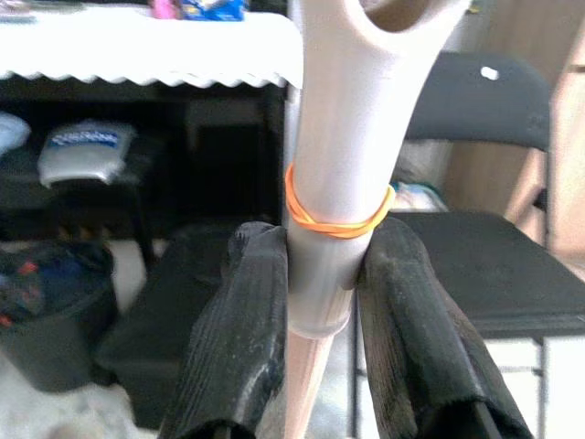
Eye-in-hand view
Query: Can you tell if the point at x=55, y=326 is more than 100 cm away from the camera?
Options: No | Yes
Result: No
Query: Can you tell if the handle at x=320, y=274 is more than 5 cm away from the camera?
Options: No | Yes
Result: Yes
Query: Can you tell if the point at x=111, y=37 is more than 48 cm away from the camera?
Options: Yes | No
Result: Yes
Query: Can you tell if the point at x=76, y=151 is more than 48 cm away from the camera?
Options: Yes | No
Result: Yes
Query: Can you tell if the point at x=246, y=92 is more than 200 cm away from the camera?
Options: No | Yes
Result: No
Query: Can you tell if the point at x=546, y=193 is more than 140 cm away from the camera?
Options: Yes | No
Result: No
